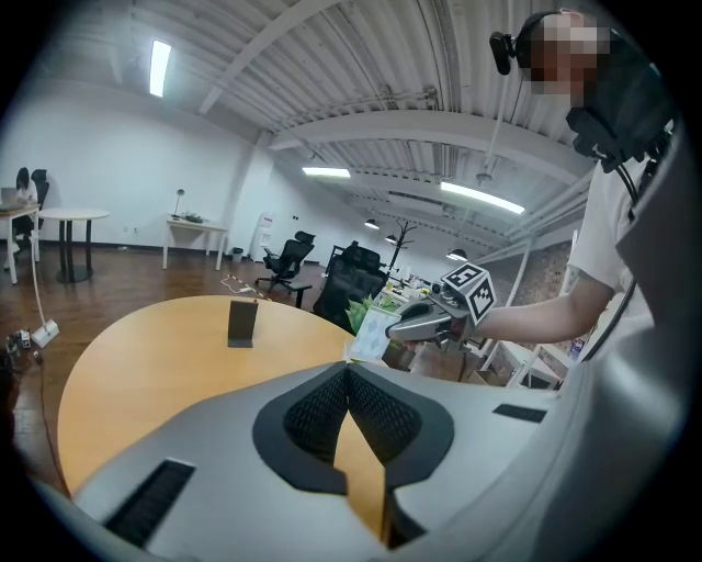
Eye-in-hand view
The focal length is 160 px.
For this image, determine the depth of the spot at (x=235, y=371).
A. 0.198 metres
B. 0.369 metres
B

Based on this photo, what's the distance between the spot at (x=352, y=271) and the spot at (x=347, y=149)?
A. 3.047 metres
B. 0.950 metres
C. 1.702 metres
A

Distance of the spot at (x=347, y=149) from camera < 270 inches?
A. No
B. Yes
B

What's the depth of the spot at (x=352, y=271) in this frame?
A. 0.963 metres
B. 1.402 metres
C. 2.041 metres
B

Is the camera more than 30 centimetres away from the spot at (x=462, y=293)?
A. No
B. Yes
A

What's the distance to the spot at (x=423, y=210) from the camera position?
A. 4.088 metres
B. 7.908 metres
A

